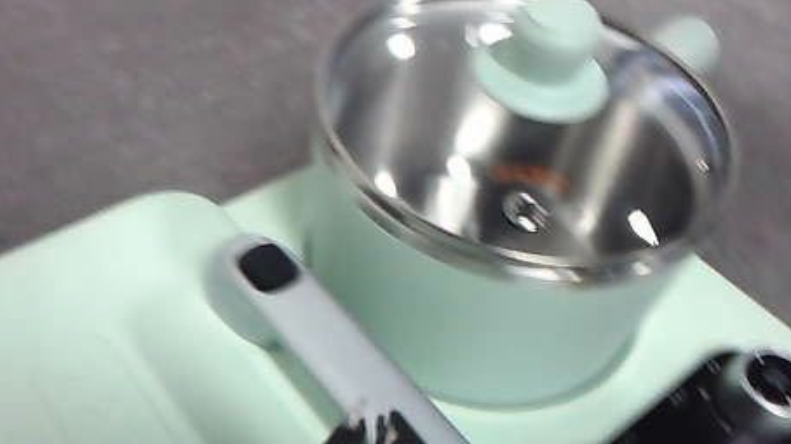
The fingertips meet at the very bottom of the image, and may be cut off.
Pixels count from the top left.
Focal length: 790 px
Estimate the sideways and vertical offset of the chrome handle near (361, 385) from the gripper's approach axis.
Left 0.2 inches, down 2.0 inches.

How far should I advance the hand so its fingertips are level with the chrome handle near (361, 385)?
4.1 inches.

